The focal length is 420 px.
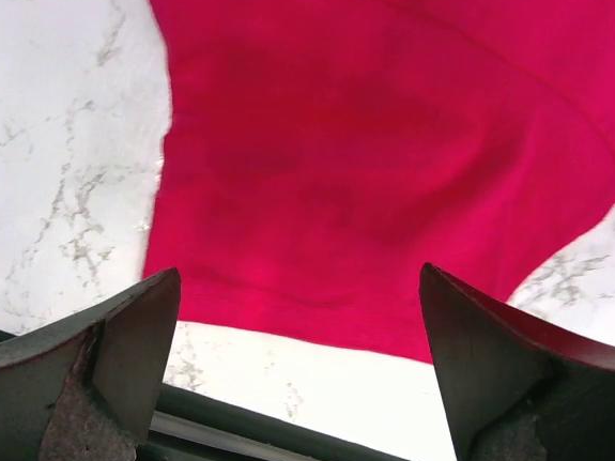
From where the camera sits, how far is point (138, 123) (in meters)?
0.166

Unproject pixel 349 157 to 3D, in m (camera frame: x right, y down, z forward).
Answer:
(0.017, -0.030, 0.173)

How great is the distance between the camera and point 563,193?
0.183 meters

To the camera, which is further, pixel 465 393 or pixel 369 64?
pixel 369 64

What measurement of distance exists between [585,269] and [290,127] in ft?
0.511

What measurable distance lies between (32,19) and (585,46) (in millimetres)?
209

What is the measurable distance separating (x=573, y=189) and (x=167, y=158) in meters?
0.175

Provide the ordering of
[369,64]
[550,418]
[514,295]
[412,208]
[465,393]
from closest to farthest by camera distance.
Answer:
[550,418] < [465,393] < [369,64] < [412,208] < [514,295]

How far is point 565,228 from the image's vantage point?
191 millimetres

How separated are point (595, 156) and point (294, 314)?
0.491 ft

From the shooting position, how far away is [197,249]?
0.609 ft

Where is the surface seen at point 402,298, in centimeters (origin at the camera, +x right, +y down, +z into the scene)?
(4.5, 3.2, 19.8)

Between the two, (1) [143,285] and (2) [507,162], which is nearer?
(1) [143,285]

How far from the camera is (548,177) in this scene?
0.180 m

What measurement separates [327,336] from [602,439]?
0.153m

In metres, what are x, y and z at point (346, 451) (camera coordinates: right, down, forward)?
(0.022, 0.127, 0.240)

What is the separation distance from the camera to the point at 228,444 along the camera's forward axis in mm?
236

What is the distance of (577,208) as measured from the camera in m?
0.187

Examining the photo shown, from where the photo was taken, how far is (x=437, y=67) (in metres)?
0.161

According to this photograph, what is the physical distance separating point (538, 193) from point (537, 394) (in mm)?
131

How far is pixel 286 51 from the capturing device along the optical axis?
0.157 m

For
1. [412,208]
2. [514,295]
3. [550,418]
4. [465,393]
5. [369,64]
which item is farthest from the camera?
[514,295]

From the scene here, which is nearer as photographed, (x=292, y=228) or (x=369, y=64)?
(x=369, y=64)
